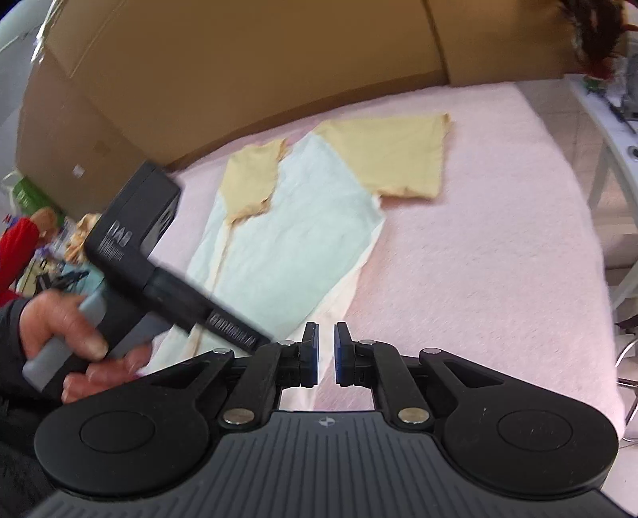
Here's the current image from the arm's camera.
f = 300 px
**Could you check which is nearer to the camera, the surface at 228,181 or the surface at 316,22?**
the surface at 316,22

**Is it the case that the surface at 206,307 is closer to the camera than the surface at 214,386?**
no

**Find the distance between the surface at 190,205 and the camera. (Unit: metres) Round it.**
0.50 metres

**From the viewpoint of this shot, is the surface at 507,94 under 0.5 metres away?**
yes

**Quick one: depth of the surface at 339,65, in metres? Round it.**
0.36 metres

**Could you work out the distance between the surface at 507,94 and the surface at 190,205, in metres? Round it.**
0.54 metres

